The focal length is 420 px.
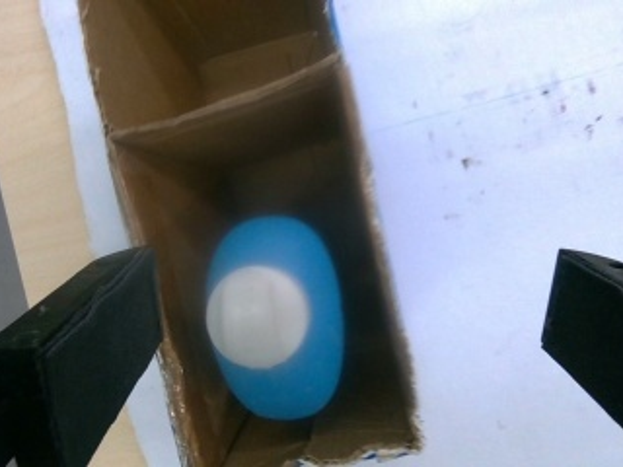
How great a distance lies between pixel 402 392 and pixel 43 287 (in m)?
0.32

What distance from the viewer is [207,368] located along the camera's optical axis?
0.661ft

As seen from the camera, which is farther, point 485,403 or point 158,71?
point 485,403

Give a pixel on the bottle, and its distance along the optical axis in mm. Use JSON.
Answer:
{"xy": [277, 316], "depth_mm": 129}

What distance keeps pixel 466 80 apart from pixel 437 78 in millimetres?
21

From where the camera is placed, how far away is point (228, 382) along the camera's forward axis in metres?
0.16

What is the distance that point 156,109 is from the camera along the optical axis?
8.80 inches

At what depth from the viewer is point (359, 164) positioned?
160mm

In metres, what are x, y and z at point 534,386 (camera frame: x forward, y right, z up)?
(0.311, 0.164, -0.113)

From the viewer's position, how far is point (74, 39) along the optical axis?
352 mm

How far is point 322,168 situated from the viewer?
321mm

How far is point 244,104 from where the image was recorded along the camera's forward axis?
163 millimetres

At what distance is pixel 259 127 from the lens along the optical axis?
0.21 m

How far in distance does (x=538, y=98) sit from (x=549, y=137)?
0.03 meters

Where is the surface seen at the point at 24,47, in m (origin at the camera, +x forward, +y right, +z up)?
(0.363, -0.250, 0.162)

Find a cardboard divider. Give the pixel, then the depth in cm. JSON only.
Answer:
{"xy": [226, 111], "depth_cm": 16.6}

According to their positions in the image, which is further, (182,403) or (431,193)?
(431,193)

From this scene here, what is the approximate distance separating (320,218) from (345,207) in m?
0.02
